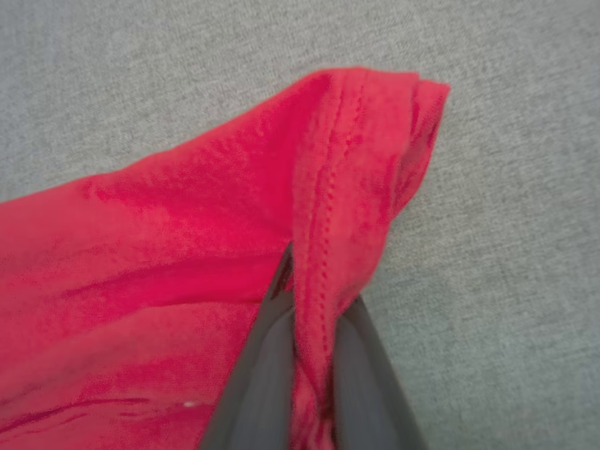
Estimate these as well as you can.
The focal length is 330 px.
> Compute the depth of point [512, 70] in camera coordinates.
10.7cm
> What depth does the camera see point [593, 430] at?
9.7cm
> Along the viewing direction, how far away is point [458, 195]?
10.6cm
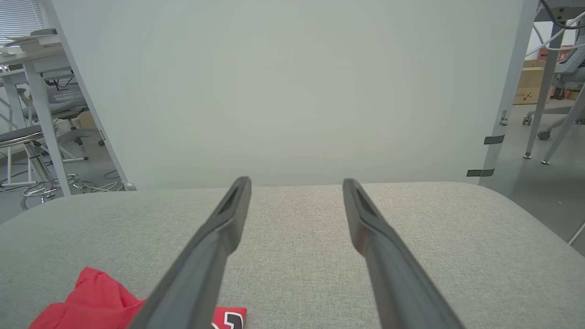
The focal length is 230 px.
> Compute the depth of point [266, 89] in camera coordinates.
61.6cm
> What depth does the camera see point [52, 34] at?
65.4cm
> Along the viewing direction, how far away is point [426, 254]?
29.5cm
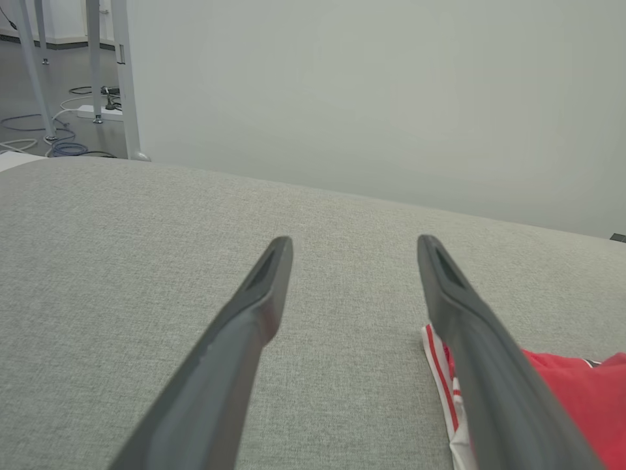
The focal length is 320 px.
> Compute the depth of point [340, 305] in camera coordinates.
27.2cm
> What depth does the camera see point [591, 61] at?
51.3cm
> Along the viewing direction, how far away is point [46, 194]?
35.3cm
